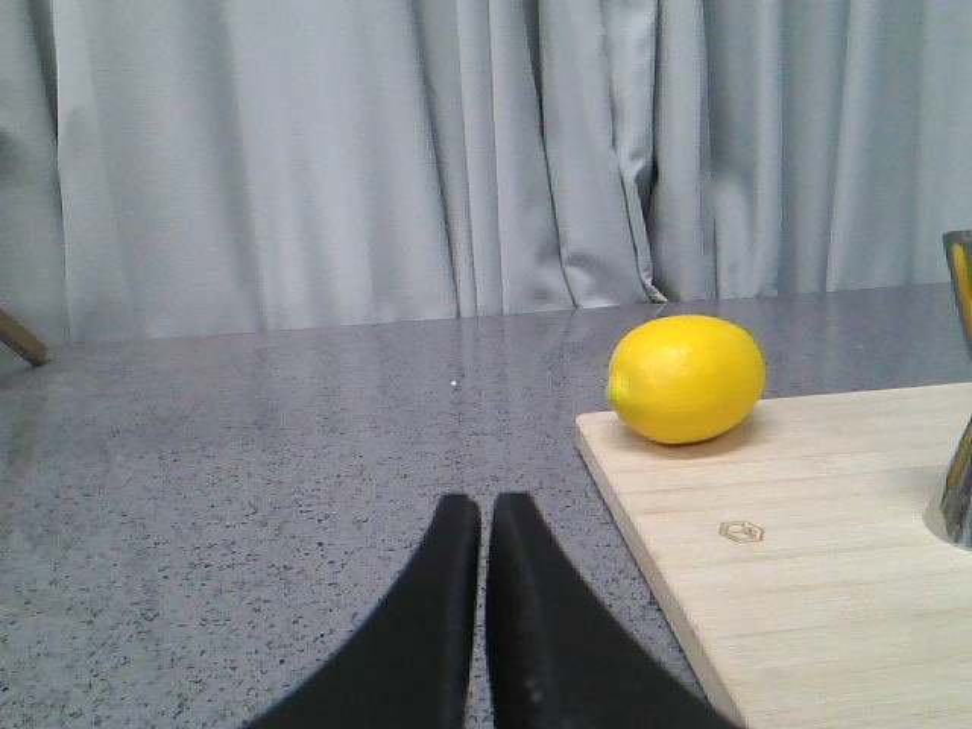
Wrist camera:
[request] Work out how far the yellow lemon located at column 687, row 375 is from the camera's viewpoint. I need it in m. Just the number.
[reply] 0.352
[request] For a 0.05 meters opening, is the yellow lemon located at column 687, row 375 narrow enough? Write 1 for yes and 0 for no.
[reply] 0
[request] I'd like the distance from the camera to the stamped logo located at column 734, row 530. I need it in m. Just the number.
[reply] 0.303
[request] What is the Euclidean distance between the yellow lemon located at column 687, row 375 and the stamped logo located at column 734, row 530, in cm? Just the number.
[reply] 7.7
